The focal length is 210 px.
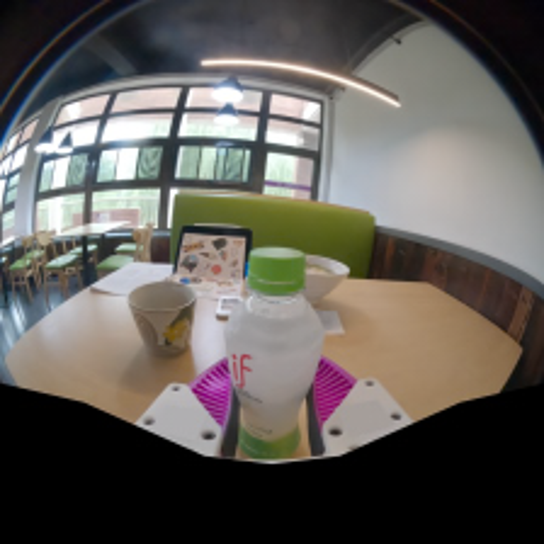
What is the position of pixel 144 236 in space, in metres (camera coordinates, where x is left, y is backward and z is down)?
(1.118, -1.605, -0.301)

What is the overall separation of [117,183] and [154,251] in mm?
1279

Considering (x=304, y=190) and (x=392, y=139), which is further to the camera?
(x=304, y=190)

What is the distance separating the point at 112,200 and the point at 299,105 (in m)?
3.317

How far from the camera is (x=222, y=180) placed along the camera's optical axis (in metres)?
2.830

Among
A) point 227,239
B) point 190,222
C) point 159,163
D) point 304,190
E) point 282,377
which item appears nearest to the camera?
point 282,377

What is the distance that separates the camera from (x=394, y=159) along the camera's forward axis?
1300 millimetres

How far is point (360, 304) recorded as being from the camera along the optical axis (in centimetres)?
54.4

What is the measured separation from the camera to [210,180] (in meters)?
2.784

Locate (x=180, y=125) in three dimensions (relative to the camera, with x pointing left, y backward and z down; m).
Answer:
(1.353, -2.366, -2.166)

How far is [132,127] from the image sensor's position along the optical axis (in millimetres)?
2114

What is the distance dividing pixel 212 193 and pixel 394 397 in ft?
4.195

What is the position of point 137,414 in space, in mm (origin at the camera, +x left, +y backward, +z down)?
(151, -157, 160)

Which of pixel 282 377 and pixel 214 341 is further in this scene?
pixel 214 341

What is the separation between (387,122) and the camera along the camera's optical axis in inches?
50.43

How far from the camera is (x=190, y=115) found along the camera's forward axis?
7.758ft

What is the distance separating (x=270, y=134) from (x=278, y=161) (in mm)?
458

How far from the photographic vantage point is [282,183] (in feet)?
9.922

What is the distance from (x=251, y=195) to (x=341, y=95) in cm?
244.9

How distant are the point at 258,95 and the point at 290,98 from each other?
517mm

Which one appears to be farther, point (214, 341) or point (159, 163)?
point (159, 163)

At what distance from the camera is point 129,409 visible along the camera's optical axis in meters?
0.159

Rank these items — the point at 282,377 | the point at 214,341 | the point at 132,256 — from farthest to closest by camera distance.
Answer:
the point at 132,256
the point at 214,341
the point at 282,377
